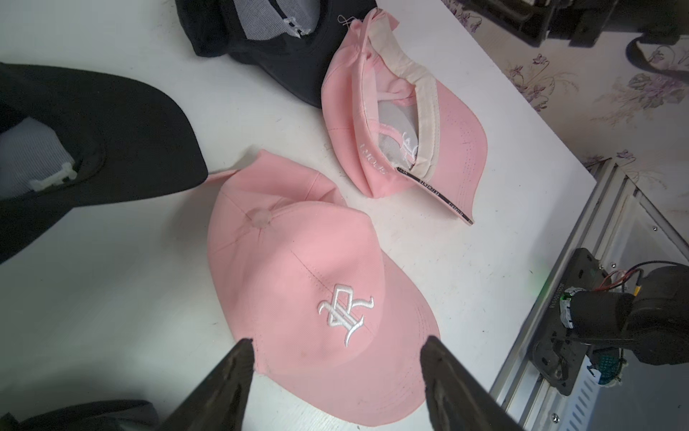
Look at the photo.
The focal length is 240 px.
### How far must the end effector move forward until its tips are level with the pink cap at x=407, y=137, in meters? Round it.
0.28

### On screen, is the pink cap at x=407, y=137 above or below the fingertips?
above

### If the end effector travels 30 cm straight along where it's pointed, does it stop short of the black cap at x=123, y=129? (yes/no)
no

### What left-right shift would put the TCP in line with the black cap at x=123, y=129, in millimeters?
207 left

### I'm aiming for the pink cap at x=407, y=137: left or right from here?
right

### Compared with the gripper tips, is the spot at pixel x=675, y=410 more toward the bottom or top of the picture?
bottom

